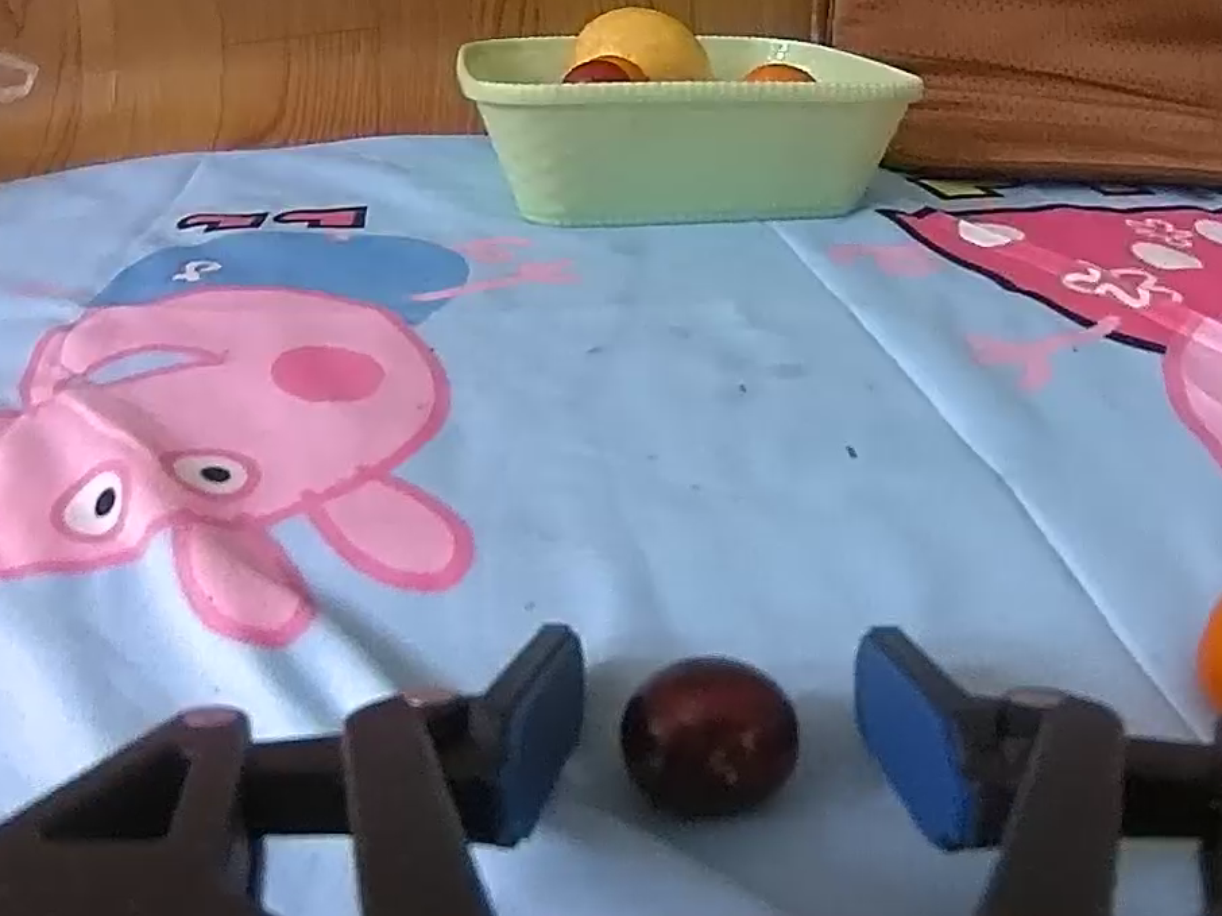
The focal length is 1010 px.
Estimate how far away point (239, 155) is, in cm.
44.1
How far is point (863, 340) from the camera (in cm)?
28.4
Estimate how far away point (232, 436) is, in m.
0.221
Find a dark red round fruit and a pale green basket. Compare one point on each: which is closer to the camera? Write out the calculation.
Dark red round fruit: pixel (708, 730), depth ≈ 13.7 cm
Pale green basket: pixel (588, 151), depth ≈ 33.4 cm
Comparison: 13.7 < 33.4
Answer: dark red round fruit
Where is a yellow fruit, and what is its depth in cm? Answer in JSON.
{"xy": [656, 42], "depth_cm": 41.0}
